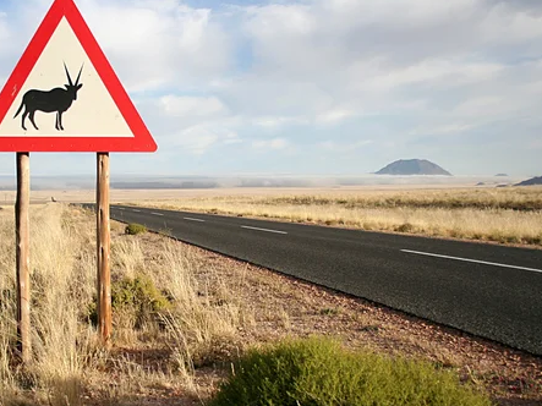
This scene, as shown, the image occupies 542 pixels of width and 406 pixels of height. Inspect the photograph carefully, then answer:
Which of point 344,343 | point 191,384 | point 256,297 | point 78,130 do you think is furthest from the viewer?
point 256,297

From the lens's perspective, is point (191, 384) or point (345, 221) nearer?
point (191, 384)

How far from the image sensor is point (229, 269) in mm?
9479

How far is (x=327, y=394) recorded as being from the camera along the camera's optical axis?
7.59ft

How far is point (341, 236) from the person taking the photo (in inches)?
618

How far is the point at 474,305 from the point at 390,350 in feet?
8.38

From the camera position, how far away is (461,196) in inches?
2213

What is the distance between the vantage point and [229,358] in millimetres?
4244

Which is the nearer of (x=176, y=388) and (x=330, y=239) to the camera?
(x=176, y=388)

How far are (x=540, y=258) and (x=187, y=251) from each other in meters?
7.65

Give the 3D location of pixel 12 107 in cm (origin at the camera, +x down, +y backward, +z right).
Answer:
(-74, -382, -198)

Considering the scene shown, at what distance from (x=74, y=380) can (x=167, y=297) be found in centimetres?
332

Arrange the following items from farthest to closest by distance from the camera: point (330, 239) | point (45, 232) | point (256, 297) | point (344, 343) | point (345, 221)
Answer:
point (345, 221) > point (330, 239) > point (45, 232) > point (256, 297) > point (344, 343)

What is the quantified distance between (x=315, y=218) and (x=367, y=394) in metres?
22.2

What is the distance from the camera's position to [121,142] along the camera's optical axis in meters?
4.02

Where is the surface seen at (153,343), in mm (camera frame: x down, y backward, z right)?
(1357, -4965, -1141)

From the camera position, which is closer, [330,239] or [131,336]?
[131,336]

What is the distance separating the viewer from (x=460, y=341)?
5.14 m

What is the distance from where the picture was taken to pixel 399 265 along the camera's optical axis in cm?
981

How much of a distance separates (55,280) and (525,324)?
19.5 feet

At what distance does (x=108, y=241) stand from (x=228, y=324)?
1353mm

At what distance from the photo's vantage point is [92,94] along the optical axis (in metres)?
3.99

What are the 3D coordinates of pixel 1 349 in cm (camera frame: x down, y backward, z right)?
(122, -422, -225)
